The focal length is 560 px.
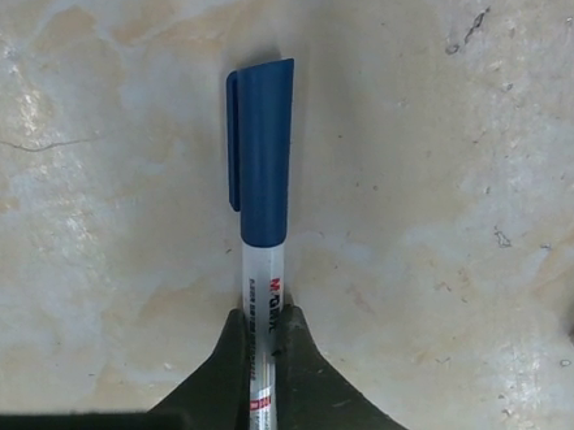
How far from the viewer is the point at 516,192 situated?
0.138 m

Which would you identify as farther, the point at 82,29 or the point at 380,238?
the point at 380,238

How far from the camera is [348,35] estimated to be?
122 millimetres

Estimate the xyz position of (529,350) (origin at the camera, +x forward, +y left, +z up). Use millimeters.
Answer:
(157, -68, -38)

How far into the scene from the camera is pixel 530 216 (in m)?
0.141

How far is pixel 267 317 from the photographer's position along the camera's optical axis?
14.0 cm

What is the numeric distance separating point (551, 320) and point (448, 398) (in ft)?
0.120

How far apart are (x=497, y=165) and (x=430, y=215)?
1.9 cm

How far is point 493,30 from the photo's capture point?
0.123m

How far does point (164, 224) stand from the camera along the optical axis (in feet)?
0.455

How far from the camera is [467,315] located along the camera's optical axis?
0.152m

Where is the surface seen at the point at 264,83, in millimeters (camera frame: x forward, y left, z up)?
(117, 5, 27)

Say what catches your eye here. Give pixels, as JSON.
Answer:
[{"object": "thin pen", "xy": [263, 378]}]

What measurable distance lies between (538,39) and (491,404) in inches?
4.03

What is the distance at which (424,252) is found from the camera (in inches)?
5.66

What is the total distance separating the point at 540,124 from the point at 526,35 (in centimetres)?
2.0

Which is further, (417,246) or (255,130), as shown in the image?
(417,246)
